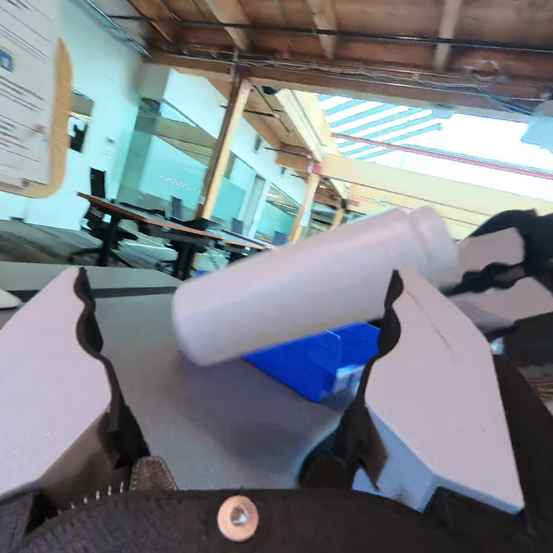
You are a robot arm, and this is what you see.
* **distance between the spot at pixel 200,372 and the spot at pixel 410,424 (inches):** 16
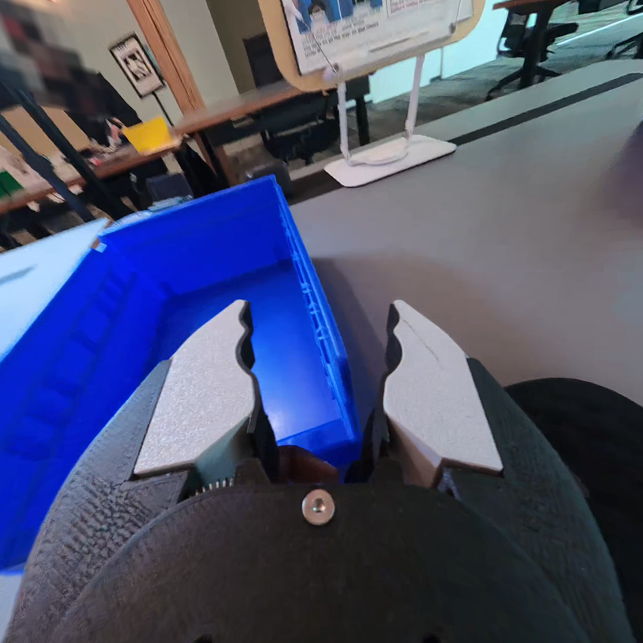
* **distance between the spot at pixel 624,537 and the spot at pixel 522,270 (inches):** 8
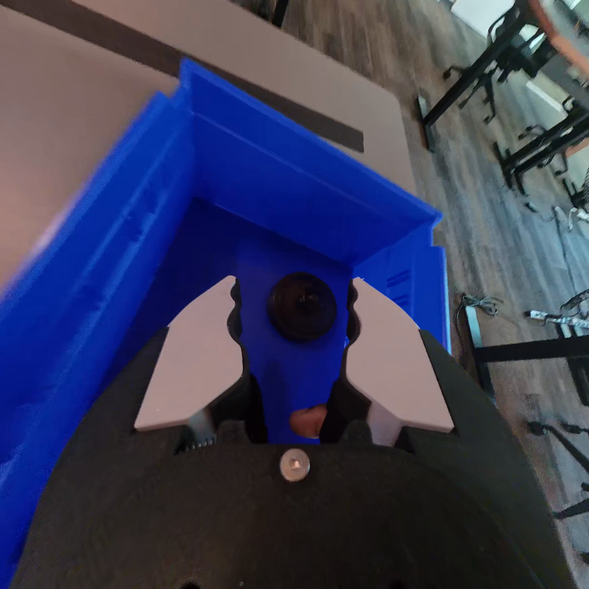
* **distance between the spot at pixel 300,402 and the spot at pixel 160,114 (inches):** 9
